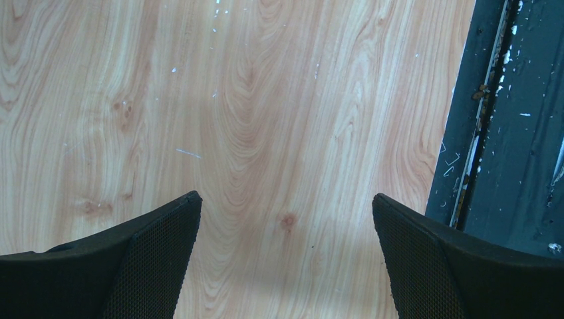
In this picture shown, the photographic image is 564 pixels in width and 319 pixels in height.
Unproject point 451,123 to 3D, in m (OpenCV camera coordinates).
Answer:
(0.149, -0.036, 0.259)

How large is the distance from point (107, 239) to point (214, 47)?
0.20m

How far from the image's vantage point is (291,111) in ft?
0.80

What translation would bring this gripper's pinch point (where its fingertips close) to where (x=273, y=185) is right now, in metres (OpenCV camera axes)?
(-0.011, 0.002, 0.098)

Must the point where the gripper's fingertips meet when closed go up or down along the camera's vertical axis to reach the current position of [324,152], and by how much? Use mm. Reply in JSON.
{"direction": "up", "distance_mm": 27}

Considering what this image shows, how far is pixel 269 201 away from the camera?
0.815 ft

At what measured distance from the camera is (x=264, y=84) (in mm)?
242

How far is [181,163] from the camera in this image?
0.25m

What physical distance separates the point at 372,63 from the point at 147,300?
0.747 ft

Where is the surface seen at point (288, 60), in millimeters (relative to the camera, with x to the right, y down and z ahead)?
(2, -86, 241)

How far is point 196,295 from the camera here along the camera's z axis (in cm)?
25.4

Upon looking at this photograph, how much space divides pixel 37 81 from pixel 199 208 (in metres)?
0.21

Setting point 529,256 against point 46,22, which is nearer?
point 529,256

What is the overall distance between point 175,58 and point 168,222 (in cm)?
17.8

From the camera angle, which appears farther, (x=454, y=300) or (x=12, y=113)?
(x=12, y=113)

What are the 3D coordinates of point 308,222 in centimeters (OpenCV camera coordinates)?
(1.8, 5.2, 24.9)

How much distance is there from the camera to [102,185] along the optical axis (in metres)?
0.25

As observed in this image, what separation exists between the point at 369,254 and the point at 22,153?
0.31 metres

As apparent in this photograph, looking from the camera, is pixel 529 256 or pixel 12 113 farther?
pixel 12 113

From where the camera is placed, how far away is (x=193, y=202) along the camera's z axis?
13.9 cm

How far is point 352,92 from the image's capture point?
0.794 feet

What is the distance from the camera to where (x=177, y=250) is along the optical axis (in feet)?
0.39

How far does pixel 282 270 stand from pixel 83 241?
19.2 cm

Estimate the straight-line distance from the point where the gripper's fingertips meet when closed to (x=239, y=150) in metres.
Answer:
0.11

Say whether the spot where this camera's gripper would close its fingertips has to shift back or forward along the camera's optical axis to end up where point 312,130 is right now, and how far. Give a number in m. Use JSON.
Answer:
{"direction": "forward", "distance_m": 0.095}
